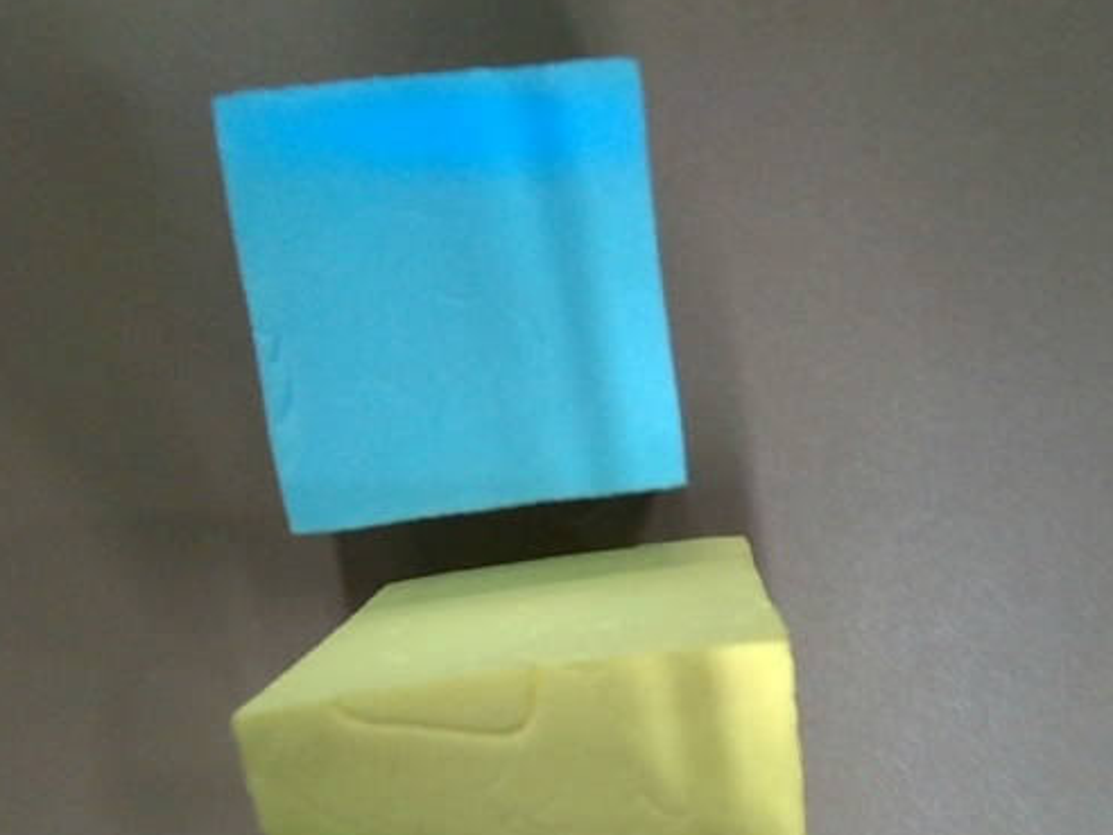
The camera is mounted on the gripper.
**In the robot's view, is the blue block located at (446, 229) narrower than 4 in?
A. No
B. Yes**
B

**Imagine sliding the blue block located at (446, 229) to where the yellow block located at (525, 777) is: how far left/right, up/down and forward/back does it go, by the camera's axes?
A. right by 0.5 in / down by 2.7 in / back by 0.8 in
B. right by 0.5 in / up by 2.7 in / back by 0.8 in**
A

